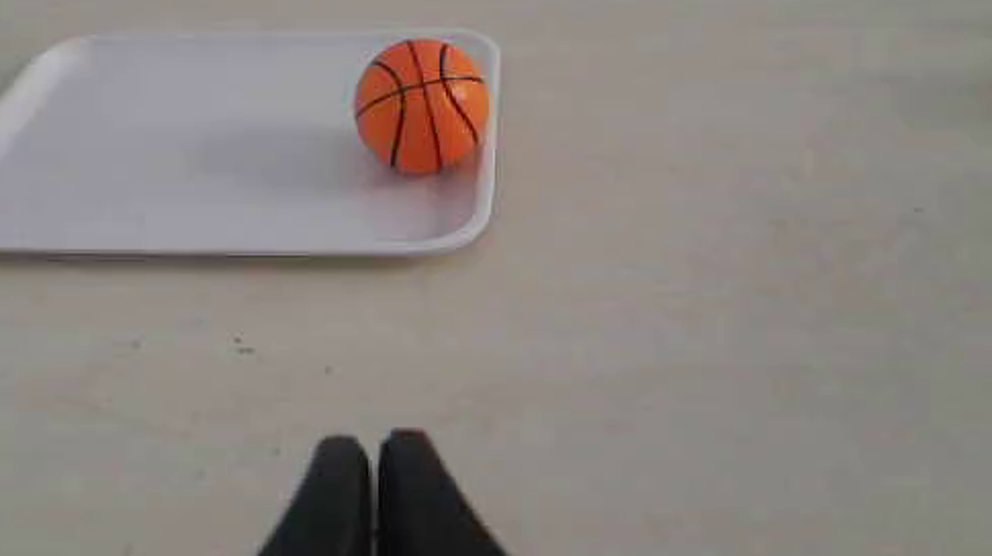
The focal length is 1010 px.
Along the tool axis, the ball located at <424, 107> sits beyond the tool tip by 31.5 cm.
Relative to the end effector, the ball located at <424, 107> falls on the right.
